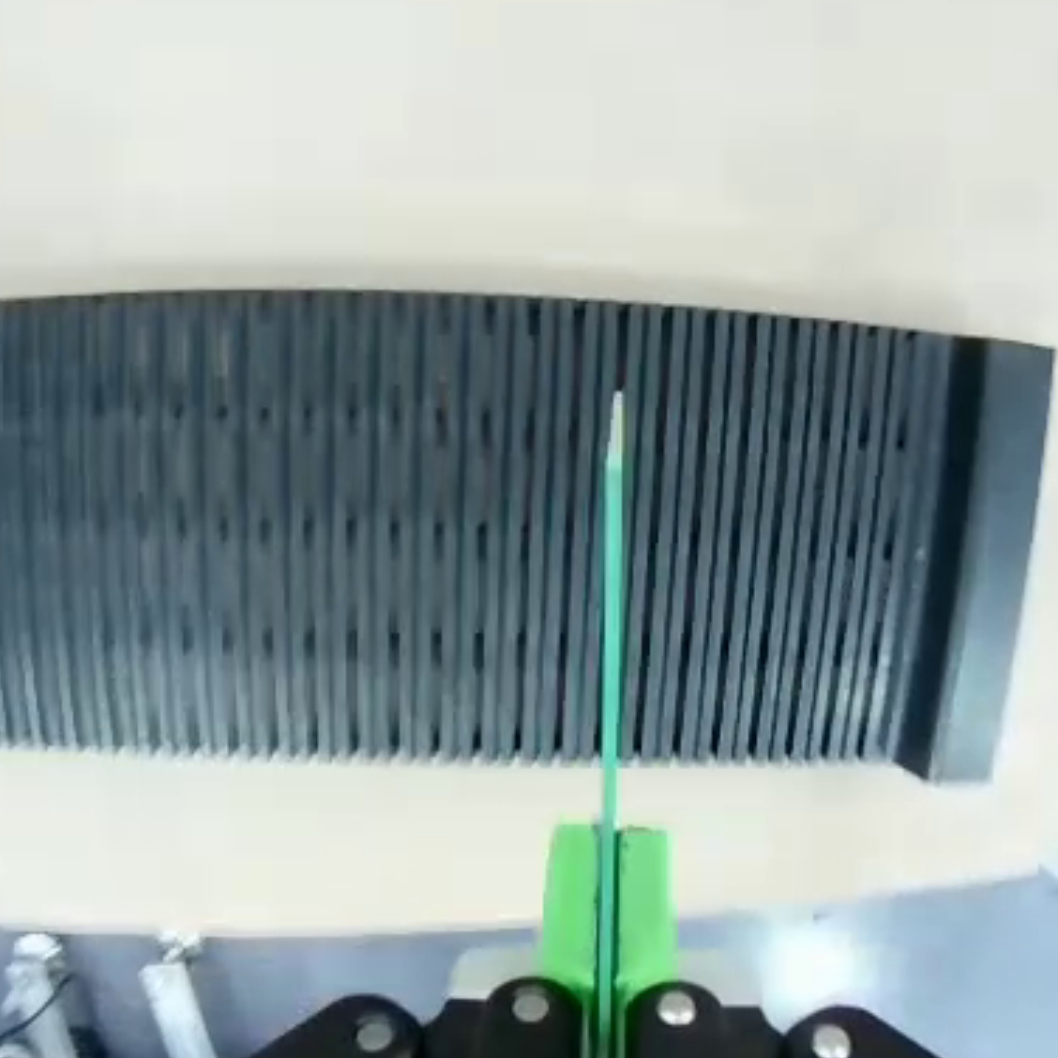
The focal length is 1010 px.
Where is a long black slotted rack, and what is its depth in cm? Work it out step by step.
Location: (254, 536)
Opposite edges: (411, 757), (422, 292)
Size in pixels = √((422 − 411)² + (757 − 292)²) = 465 px
Real size ≈ 17.6 cm
Depth = focal length × real size / size in pixels = 1010 × 17.6 / 465 = 38.2 cm
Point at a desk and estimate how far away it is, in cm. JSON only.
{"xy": [451, 83], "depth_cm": 33.4}
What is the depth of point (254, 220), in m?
0.340
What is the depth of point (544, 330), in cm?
34.6
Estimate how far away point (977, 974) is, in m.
1.637
